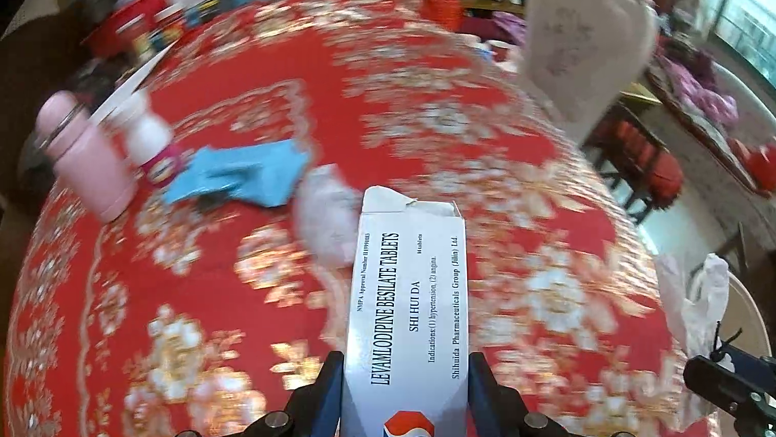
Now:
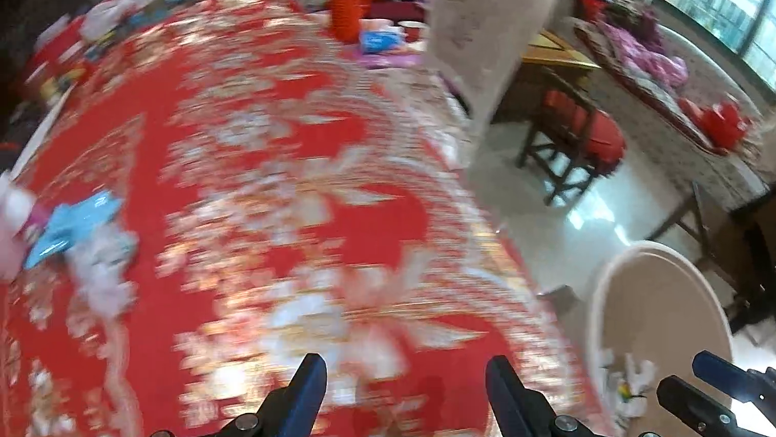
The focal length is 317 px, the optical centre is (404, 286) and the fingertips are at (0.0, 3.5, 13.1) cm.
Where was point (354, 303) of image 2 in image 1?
[584, 279]
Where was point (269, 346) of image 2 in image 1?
[531, 304]
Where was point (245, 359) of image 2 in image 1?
[512, 313]
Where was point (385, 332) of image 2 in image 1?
[604, 301]
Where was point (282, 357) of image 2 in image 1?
[542, 313]
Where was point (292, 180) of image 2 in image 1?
[514, 177]
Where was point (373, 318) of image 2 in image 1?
[596, 290]
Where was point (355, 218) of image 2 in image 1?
[571, 218]
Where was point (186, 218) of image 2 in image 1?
[419, 186]
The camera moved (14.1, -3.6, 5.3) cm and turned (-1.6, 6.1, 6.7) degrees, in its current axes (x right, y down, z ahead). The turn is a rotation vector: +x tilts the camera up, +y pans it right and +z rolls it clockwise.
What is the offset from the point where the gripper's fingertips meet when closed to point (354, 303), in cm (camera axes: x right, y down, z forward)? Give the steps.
In image 1: (584, 279)
Lens distortion: too large to triangulate
Estimated depth: about 17.6 cm
Right of the camera = (x - centre x) * depth / focal length = (354 - 404) * 17.6 / 317 = -2.8 cm
Down from the camera = (y - centre y) * depth / focal length = (303 - 286) * 17.6 / 317 = 0.9 cm
Offset = (right, down, depth) - fingertips = (-2.8, 0.9, 17.6) - (0.0, 3.5, 13.1) = (-2.8, -2.6, 4.5) cm
Would closing now pinch that exact spot? no
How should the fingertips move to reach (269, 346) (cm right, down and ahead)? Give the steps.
In image 1: (531, 304)
Lens distortion: too large to triangulate
Estimated depth: about 16.2 cm
Right of the camera: about -7.5 cm
Down from the camera: about 3.3 cm
Offset = (right, down, depth) - fingertips = (-7.5, 3.3, 16.2) - (0.0, 3.5, 13.1) = (-7.5, -0.2, 3.1) cm
Would closing now pinch that exact spot? no
